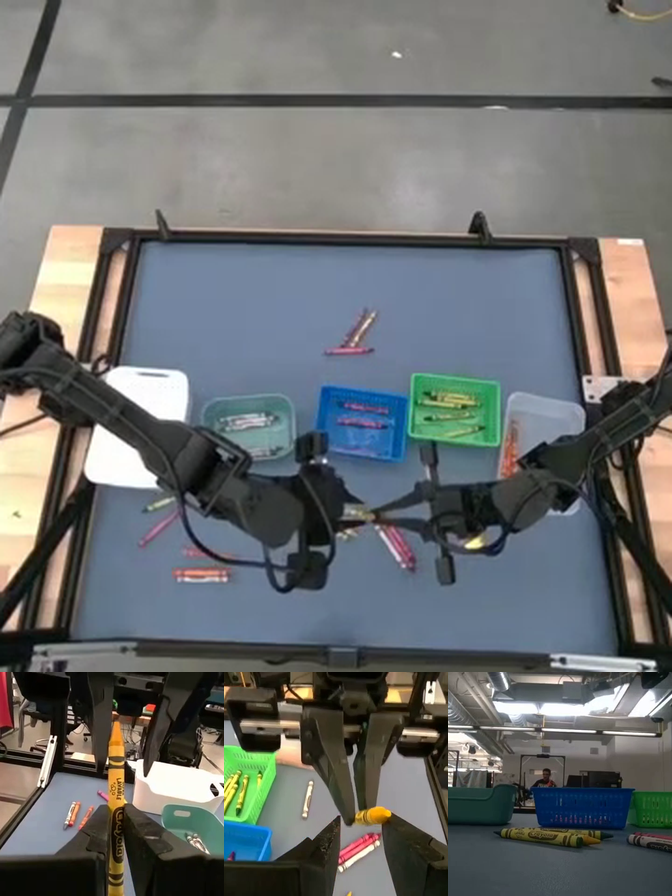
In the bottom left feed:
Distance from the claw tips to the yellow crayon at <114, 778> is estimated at 23 mm.
